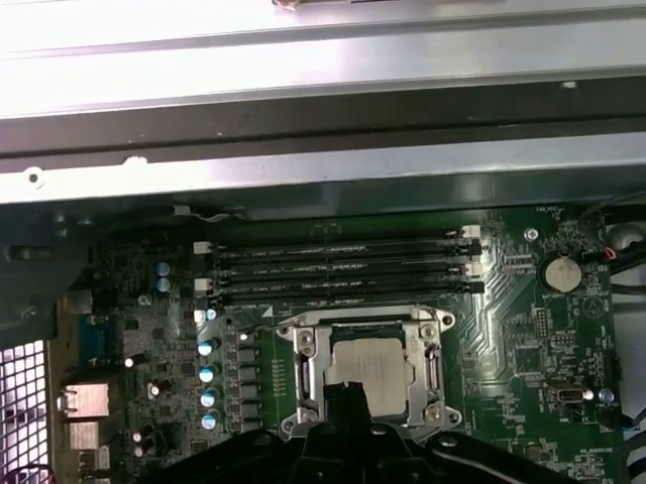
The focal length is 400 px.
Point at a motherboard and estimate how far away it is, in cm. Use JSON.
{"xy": [469, 318], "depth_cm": 23.0}
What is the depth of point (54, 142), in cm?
8.6
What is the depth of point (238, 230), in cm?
23.5
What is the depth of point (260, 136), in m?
0.085
